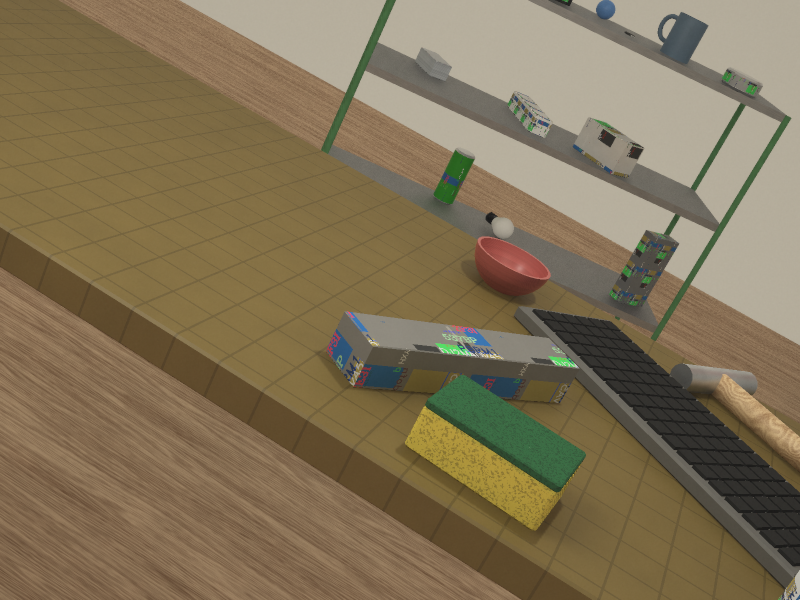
The camera's distance to the box at [447, 357] comes out to 31.1 inches.
Measured in 3D, the distance from the bowl at [503, 274] to the hammer at [741, 404] is 10.2 inches.
The 3D distance between the sponge at [495, 450] and the surface at [798, 564] comes to 10.4 inches.
Looking at the sponge at [495, 450] and the surface at [730, 492], what sits nearer the lens is the sponge at [495, 450].
The surface at [365, 556] sits 87.5 inches from the camera.
